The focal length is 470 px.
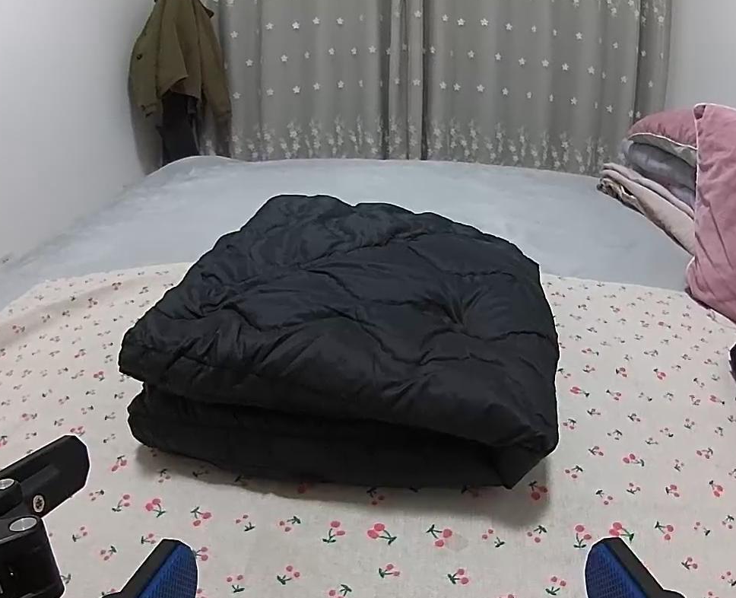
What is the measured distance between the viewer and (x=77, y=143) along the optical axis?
1.70 metres

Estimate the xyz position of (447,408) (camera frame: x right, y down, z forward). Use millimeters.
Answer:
(44, 60, 249)

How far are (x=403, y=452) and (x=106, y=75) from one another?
231.9 centimetres

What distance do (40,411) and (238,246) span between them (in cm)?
25.3

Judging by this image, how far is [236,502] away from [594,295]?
1.609ft

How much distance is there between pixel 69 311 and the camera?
0.54 metres

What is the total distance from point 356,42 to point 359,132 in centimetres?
48.9

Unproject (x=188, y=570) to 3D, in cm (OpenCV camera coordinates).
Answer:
(-4.2, 5.8, 8.6)

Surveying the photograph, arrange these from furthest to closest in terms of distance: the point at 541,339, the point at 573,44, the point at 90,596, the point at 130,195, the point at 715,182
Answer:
the point at 573,44, the point at 130,195, the point at 715,182, the point at 541,339, the point at 90,596

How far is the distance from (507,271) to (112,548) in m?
0.36

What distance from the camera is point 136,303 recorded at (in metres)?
0.56

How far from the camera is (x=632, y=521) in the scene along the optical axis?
0.800 feet

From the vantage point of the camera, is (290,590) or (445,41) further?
(445,41)

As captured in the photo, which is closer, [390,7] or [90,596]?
[90,596]

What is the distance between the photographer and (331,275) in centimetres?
34.5

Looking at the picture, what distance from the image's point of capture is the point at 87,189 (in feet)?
5.96

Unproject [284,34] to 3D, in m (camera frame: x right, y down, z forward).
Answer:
(-0.432, -1.393, 2.126)

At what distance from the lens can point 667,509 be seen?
0.819ft

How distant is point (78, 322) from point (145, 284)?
0.11 meters

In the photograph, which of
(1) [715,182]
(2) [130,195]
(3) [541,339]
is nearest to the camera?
(3) [541,339]

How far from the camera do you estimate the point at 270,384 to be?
10.52 inches

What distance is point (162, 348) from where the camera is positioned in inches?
11.10

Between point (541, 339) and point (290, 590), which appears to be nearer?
point (290, 590)
